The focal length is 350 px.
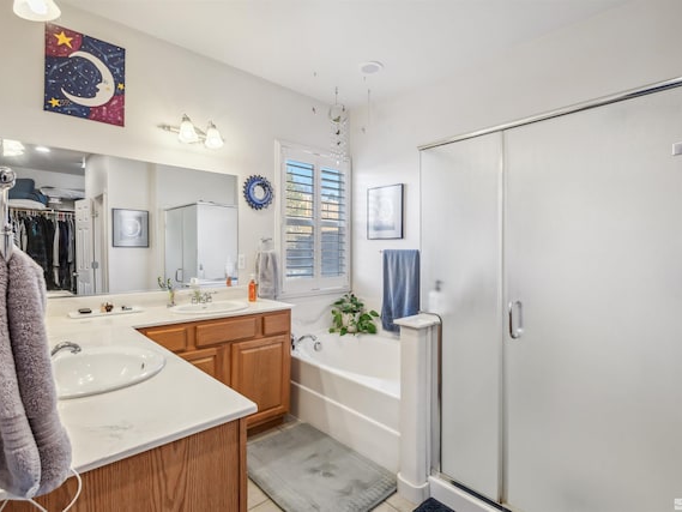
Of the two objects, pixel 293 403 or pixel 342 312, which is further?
pixel 342 312

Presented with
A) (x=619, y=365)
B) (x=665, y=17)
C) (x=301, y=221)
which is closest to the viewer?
(x=619, y=365)

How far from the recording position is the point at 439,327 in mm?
1851

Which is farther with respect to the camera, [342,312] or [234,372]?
[342,312]

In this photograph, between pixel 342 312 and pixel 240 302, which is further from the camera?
pixel 342 312

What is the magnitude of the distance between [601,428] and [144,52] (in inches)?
132

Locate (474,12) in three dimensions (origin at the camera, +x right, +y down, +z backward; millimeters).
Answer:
(824, -1508, -2198)

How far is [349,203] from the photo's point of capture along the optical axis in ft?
12.4

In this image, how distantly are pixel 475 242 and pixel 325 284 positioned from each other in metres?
2.05

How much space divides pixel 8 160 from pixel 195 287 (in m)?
1.29

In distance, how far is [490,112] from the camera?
8.95ft

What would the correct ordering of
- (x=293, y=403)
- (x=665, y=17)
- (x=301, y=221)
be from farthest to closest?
(x=301, y=221), (x=293, y=403), (x=665, y=17)

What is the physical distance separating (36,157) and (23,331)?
2202 mm

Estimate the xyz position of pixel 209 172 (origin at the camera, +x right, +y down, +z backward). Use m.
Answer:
(-1.05, -0.67, -2.81)

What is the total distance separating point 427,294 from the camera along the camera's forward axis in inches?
75.6

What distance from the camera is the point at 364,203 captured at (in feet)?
12.0

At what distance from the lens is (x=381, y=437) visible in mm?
2113

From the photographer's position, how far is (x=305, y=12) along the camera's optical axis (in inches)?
87.2

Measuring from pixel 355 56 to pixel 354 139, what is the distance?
108cm

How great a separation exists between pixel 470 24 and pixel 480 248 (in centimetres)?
161

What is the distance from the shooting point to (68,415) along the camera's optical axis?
853 millimetres

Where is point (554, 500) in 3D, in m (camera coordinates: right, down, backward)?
(0.90, 1.03, -1.50)

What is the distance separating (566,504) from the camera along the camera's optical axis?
1470 millimetres
